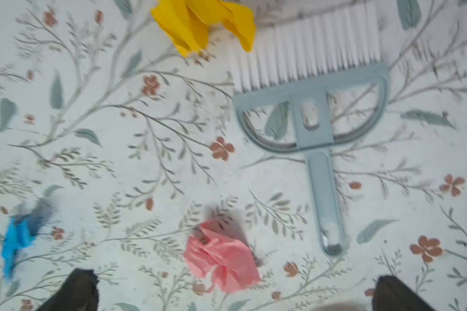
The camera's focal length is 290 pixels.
Work out the camera-relative left/right, up/down and forward/back move that takes the matching brush @ <314, 87> to the spot where the pink scrap @ <219, 257> is.
(a) 6.8 cm left, 12.1 cm up, 2.2 cm forward
(b) 6.8 cm left, 12.1 cm down, 2.2 cm forward
(c) 6.8 cm right, 12.1 cm up, 2.2 cm forward
(d) 6.8 cm right, 12.1 cm down, 2.2 cm forward
(b)
Do you think the pink scrap is too wide for the gripper fingers if they open to 2.9 cm?
(a) Yes
(b) No
(a)
